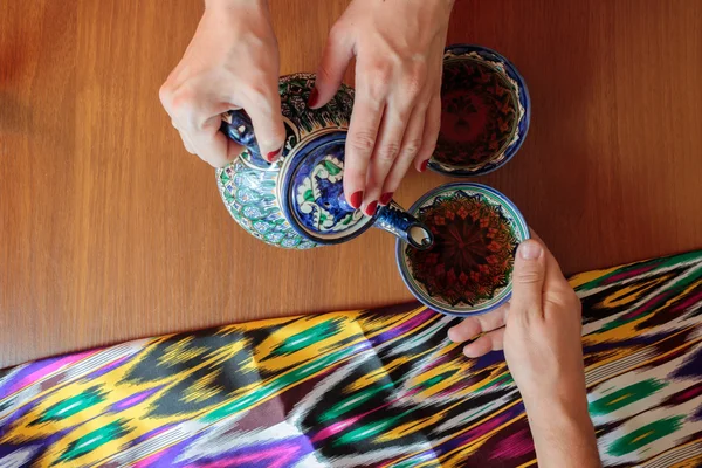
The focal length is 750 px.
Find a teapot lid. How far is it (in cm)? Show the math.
Location: (321, 190)
Edges: (310, 135), (330, 242)
Span in the image = √((330 - 310)² + (242 - 135)²) = 109 px
Actual span ≈ 7.6 cm
Depth = focal length · actual span / span in the image = 750 · 7.6 / 109 = 52.3 cm
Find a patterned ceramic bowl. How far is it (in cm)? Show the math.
Location: (479, 112)
Edges: (470, 176), (487, 49)
Span in the image = √((487 - 470)² + (176 - 49)²) = 128 px
Actual span ≈ 11.2 cm
Depth = focal length · actual span / span in the image = 750 · 11.2 / 128 = 65.6 cm
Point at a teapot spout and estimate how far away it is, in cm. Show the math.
Location: (404, 226)
Edges: (378, 211), (432, 243)
Span in the image = √((432 - 378)² + (243 - 211)²) = 63 px
Actual span ≈ 4.8 cm
Depth = focal length · actual span / span in the image = 750 · 4.8 / 63 = 57.1 cm
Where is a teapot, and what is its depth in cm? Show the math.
Location: (303, 178)
Edges: (226, 112), (425, 248)
Span in the image = √((425 - 226)² + (248 - 112)²) = 241 px
Actual span ≈ 16.8 cm
Depth = focal length · actual span / span in the image = 750 · 16.8 / 241 = 52.3 cm
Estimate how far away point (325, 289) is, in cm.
68.0
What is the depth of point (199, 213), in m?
0.671
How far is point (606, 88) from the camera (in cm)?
69.7
